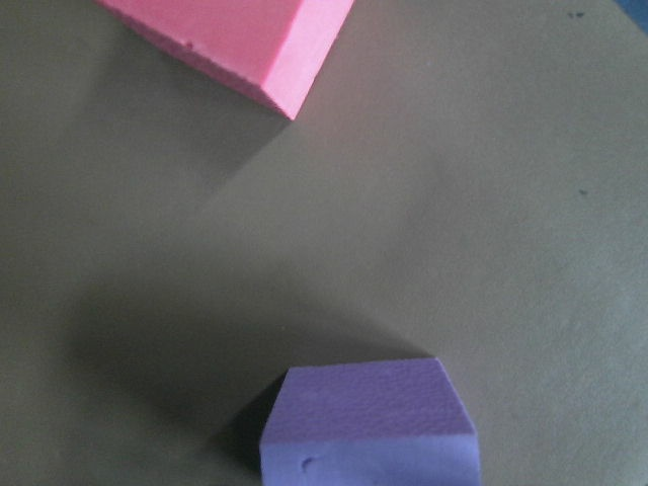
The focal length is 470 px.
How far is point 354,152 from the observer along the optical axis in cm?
18.0

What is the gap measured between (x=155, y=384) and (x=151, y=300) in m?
0.036

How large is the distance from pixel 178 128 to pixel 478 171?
0.385 ft

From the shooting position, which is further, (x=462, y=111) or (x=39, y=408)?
(x=39, y=408)

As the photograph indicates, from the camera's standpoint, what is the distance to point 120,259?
0.626 ft

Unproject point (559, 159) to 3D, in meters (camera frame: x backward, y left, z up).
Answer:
(-0.176, -0.088, 0.031)

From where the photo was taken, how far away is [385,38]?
0.576 feet

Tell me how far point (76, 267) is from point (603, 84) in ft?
0.712

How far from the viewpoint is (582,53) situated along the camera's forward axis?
171mm

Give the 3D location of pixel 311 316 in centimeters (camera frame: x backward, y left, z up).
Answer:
(-18.8, 0.6, -3.0)

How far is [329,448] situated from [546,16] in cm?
16.6

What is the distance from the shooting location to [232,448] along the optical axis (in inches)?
7.71

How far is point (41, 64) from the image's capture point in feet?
0.606

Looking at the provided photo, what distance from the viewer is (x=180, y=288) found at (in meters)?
0.190

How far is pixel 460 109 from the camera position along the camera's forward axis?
176mm

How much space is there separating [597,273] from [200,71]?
0.555ft

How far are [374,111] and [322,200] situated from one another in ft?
0.129

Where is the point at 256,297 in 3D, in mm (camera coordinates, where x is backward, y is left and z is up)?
(-189, 28, -22)

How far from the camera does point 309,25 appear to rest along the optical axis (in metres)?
0.132

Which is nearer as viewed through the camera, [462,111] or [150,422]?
[462,111]

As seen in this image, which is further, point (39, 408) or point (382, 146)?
point (39, 408)
